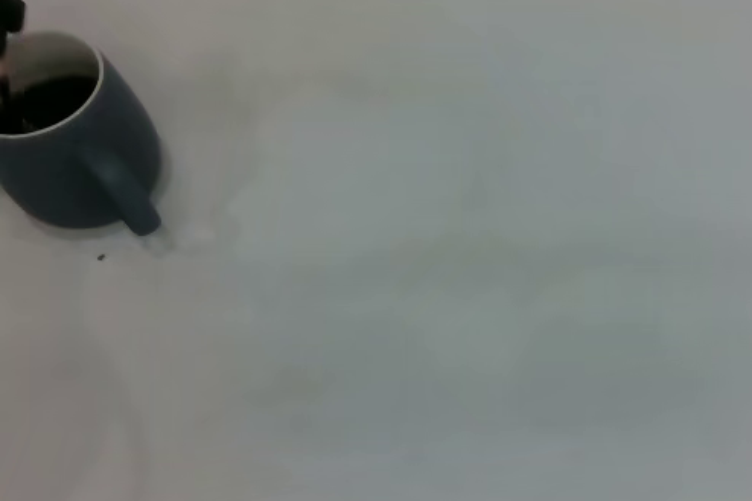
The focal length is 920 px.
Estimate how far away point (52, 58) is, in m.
0.516
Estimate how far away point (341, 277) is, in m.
0.547
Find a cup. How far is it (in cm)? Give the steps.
Pixel: (82, 172)
Opposite edges: (78, 227), (83, 43)
Size in pixels = √((83 − 78)² + (227 − 43)²) = 184 px
Physical size ≈ 10.6 cm
Distance = focal length × physical size ÷ size in pixels = 920 × 10.6 ÷ 184 = 53.0 cm
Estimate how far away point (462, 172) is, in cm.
58.3
